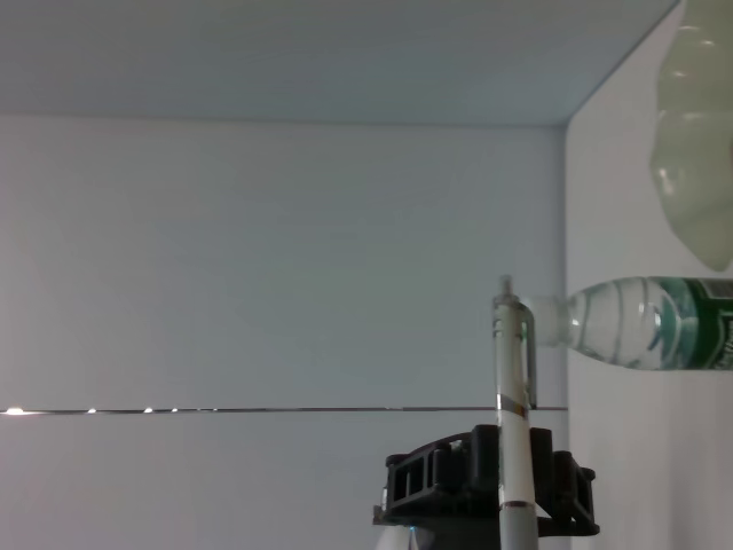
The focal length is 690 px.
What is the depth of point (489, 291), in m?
0.908
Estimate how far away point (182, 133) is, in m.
0.909
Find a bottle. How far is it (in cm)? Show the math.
Position in the image: (646, 323)
Opposite edges: (627, 277), (627, 368)
Size in pixels = 368 − 277 = 91 px
Actual size ≈ 5.7 cm
Depth = focal length × actual size ÷ size in pixels = 690 × 5.7 ÷ 91 = 43.2 cm
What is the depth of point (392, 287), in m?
0.900
